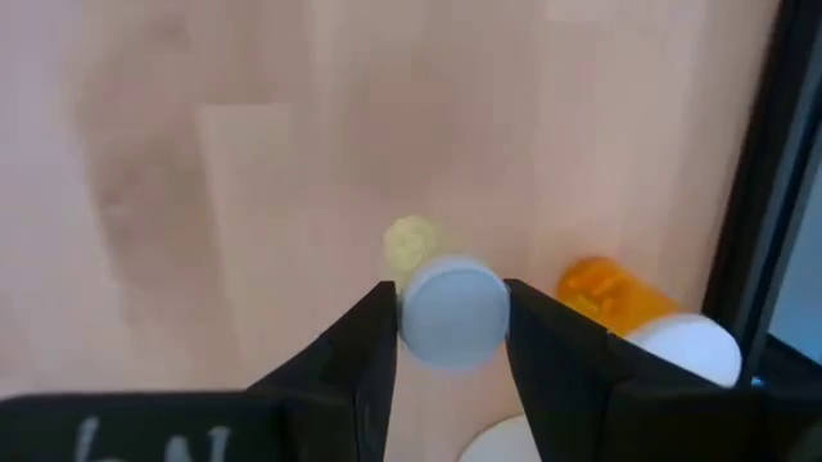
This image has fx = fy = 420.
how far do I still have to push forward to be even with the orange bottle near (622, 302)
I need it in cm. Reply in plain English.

Depth-wise, along the approach, the orange bottle near (622, 302) lies in front of the fingers by 5 centimetres.

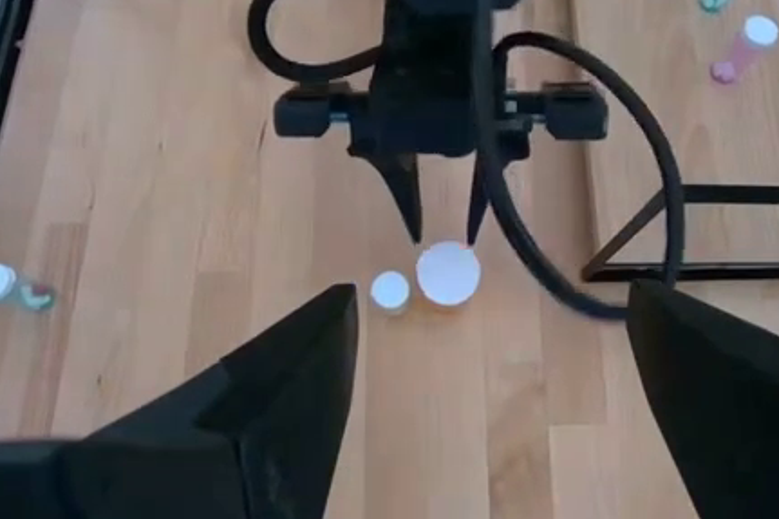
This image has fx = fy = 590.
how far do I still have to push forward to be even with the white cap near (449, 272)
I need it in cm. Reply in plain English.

Depth-wise, along the approach, the white cap near (449, 272) lies in front of the fingers by 28 centimetres.

